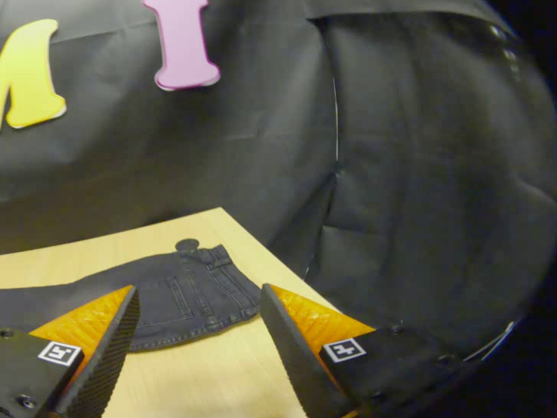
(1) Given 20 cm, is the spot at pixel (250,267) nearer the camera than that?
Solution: No
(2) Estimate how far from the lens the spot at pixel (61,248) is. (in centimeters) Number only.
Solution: 43.0
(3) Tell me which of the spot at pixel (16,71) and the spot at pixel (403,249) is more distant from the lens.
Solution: spot at pixel (403,249)
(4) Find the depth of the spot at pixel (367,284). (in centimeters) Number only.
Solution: 89.5
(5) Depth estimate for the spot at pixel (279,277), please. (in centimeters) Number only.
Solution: 42.6
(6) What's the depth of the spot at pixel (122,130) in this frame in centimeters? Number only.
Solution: 42.4
